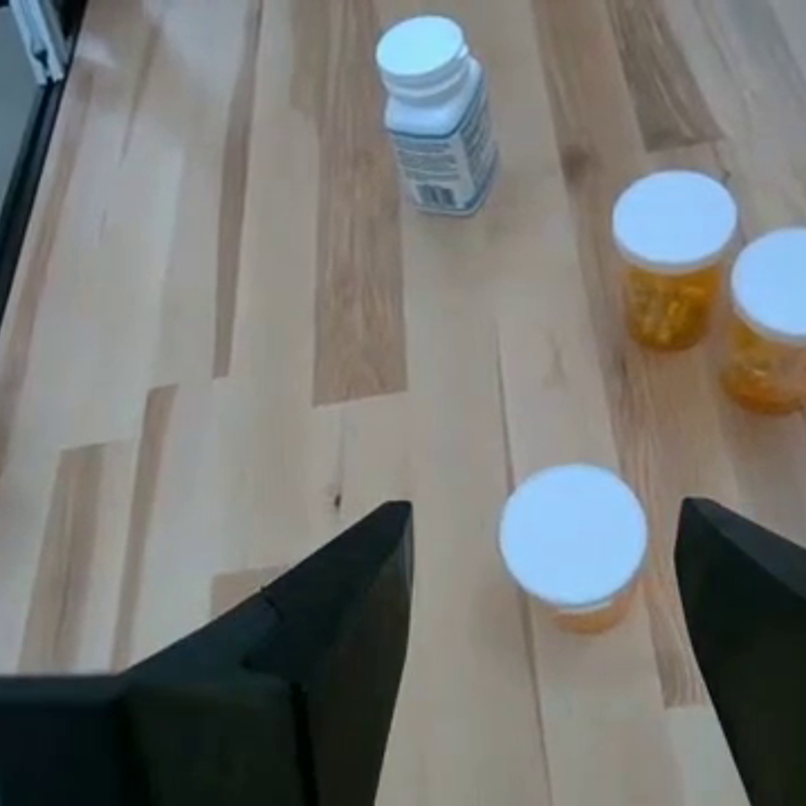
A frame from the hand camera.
> Once the image is turned upside down by a half-turn rotation, is the white cap at (571, 524) on the left or right of the white bottle at (432, 70)?
left
> When the wrist drifts right in the image from above the white cap at (571, 524), is it going toward or away from the white bottle at (432, 70)?
away from
> If the photo is rotated 90 degrees clockwise, which ends up farther left: the white cap at (571, 524) or the white bottle at (432, 70)?
the white cap
